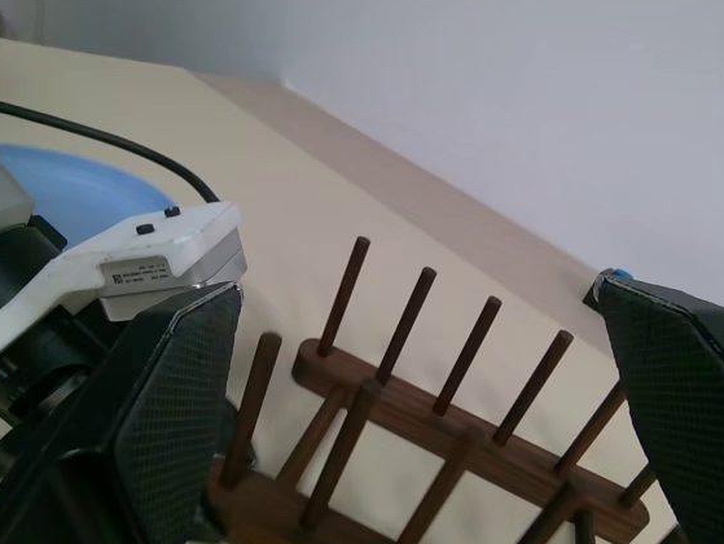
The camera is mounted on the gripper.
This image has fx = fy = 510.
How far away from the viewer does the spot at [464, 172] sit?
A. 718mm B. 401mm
A
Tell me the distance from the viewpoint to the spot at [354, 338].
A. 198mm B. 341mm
B
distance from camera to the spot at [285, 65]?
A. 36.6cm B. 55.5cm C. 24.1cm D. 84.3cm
D
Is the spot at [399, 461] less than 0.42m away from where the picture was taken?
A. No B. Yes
B
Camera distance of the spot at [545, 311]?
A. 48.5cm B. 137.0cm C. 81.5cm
A
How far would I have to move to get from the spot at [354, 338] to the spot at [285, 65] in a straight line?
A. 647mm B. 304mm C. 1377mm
A
